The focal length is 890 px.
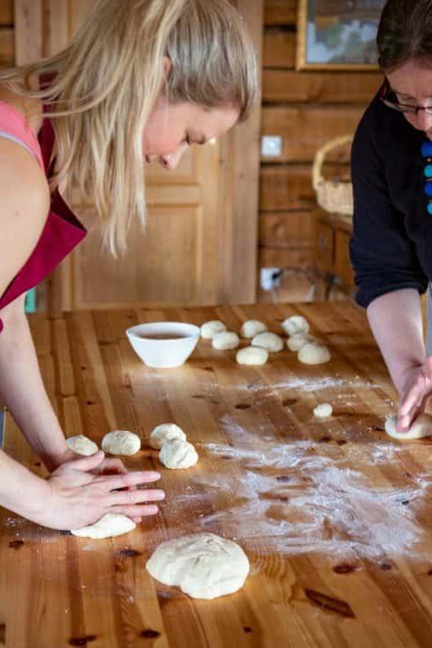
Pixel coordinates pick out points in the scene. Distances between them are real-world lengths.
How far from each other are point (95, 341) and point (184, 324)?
0.70ft

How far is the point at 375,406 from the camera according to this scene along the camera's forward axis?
1.61 m

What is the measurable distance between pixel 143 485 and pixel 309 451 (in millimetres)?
277

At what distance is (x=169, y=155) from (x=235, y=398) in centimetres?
60

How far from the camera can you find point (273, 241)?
15.1 ft

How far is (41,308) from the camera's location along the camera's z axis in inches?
176

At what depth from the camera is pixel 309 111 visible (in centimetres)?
447

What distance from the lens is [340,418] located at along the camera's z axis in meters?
1.56

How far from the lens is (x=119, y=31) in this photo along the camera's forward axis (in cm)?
106

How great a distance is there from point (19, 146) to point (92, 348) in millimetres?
952

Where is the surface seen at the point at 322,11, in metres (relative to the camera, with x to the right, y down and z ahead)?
(0.52, -1.52, 4.31)

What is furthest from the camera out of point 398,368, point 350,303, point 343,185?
point 343,185

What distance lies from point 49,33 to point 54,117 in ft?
11.0

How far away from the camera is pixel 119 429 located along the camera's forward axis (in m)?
1.52

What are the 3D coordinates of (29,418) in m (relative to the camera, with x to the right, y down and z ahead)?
(-0.29, 0.15, 1.40)

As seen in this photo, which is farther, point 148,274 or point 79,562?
point 148,274

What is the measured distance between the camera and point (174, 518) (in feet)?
4.00

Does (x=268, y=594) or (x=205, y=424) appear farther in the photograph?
(x=205, y=424)

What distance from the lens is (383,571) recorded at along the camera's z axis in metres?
1.09

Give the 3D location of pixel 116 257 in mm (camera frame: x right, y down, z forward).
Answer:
(-135, -90, 1198)

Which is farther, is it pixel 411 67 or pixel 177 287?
pixel 177 287

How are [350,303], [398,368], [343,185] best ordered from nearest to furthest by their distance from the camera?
[398,368], [350,303], [343,185]

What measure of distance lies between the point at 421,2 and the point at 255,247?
3304 millimetres
